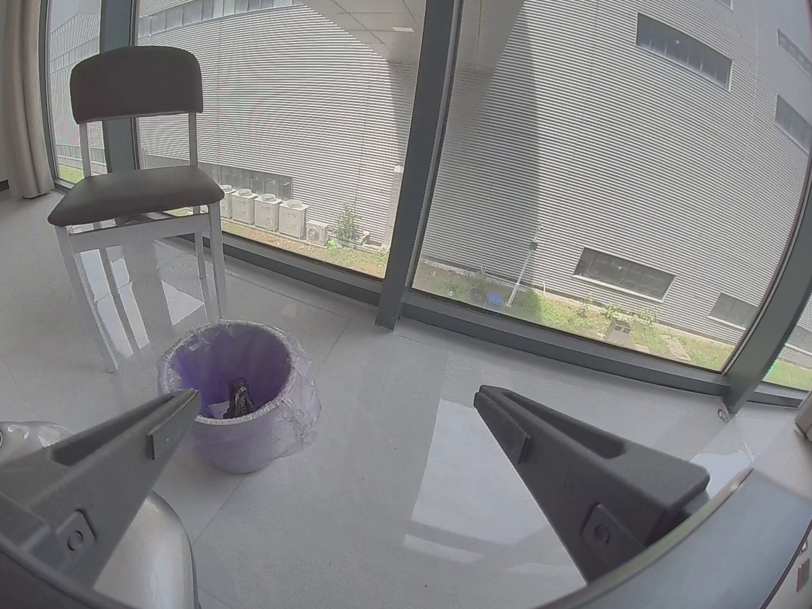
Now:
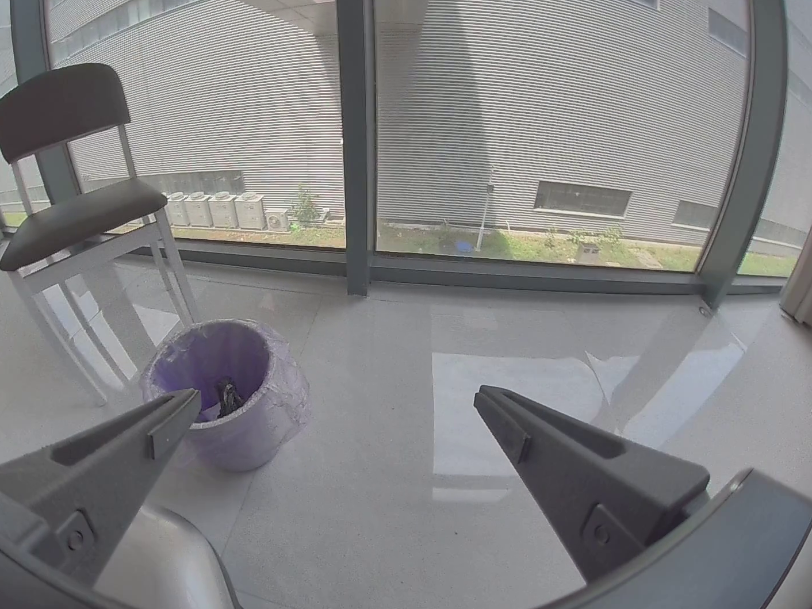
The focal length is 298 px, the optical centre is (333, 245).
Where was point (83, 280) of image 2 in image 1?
[123, 250]
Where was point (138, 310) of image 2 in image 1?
[166, 289]
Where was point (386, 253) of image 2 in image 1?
[420, 291]
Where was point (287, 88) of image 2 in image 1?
[353, 108]
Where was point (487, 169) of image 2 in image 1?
[534, 225]
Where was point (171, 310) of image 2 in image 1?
[198, 297]
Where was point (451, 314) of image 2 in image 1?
[470, 363]
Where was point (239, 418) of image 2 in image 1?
[246, 423]
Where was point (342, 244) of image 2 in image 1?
[378, 272]
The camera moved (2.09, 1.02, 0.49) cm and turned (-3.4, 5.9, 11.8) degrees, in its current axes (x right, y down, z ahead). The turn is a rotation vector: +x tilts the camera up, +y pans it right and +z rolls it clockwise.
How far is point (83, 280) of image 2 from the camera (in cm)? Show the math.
Same point in image 1: (123, 250)
Lens distortion: too large to triangulate
Depth by eye ~ 107.4 cm
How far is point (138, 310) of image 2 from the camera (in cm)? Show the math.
Same point in image 1: (166, 289)
Lens distortion: too large to triangulate
Depth by eye ~ 90.3 cm
